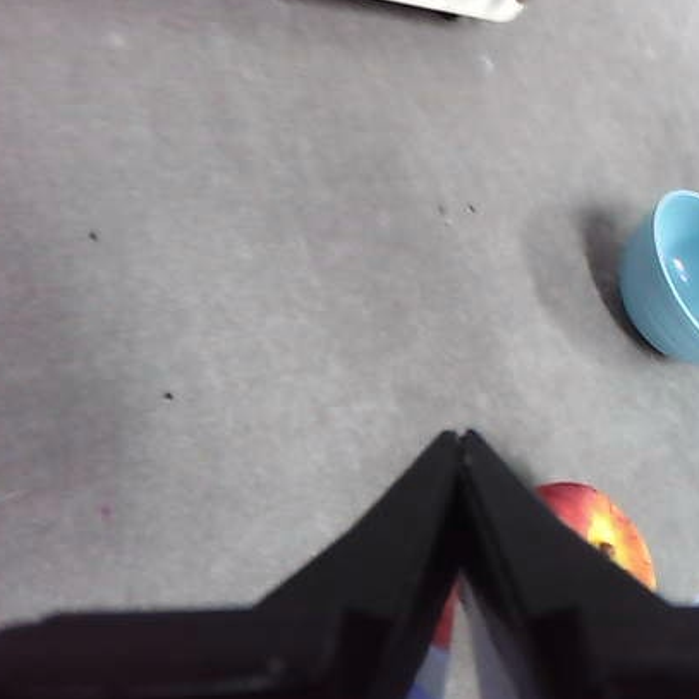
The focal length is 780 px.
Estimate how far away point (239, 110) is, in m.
0.392
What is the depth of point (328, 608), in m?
0.078
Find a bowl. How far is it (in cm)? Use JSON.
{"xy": [698, 296], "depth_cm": 55.0}
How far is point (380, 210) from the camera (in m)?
0.420
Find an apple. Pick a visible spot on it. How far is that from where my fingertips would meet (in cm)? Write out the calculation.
Where the fingertips would meet: pixel (464, 485), depth ≈ 12.3 cm
Apple: pixel (588, 510), depth ≈ 34.5 cm
Ahead = object depth − fingertip depth = 34.5 − 12.3 = 22.2 cm
Right of the fingertips ≈ 5.7 cm
Down from the fingertips ≈ 6.5 cm
Straight-line distance = √(ahead² + right² + down²) = √(22.2² + 5.7² + 6.5²) = 23.8 cm
